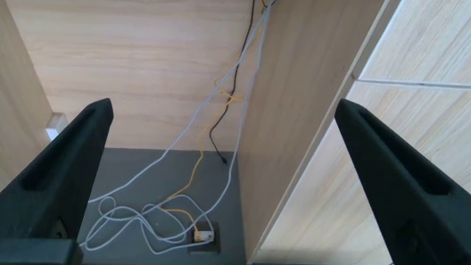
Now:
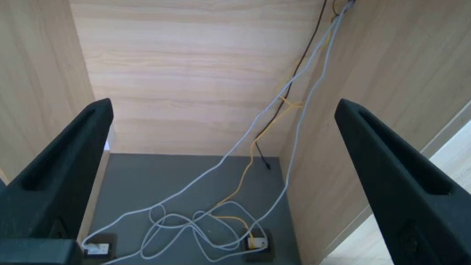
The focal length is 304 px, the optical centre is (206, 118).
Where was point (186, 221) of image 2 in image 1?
[135, 214]
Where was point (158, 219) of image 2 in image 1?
[107, 211]
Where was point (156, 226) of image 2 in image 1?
[104, 218]
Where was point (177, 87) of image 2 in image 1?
[124, 80]
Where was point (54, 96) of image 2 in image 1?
out of view
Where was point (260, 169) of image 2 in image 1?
[213, 163]
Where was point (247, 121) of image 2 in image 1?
[199, 115]
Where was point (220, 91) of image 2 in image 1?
[167, 84]
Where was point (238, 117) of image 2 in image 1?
[189, 110]
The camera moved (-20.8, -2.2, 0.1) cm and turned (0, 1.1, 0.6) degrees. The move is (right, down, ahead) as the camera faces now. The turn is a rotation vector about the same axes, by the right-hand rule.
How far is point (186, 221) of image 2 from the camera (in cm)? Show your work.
Same point in image 1: (135, 214)
Lens distortion: small
Corrected for the turn = (135, 214) rotated by (0, -1.1, -0.6) degrees = (130, 215)
Shift in x = 130 - 186 = -56 px
Pixels from centre = 130 - 206 = -76 px
Depth = (focal length * move right - pixels from centre * move ahead) / shift = (304 * (-20.8) - (-76) * 0.1) / (-56) = (-6323.2 - (-7.6)) / (-56) = -6315.6 / (-56) = 112.8 cm
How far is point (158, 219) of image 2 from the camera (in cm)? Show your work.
Same point in image 1: (107, 211)
Lens distortion: small
Corrected for the turn = (107, 211) rotated by (0, -1.1, -0.6) degrees = (101, 213)
Shift in x = 101 - 158 = -57 px
Pixels from centre = 101 - 206 = -105 px
Depth = (focal length * move right - pixels from centre * move ahead) / shift = (304 * (-20.8) - (-105) * 0.1) / (-57) = (-6323.2 - (-10.5)) / (-57) = -6312.7 / (-57) = 110.7 cm
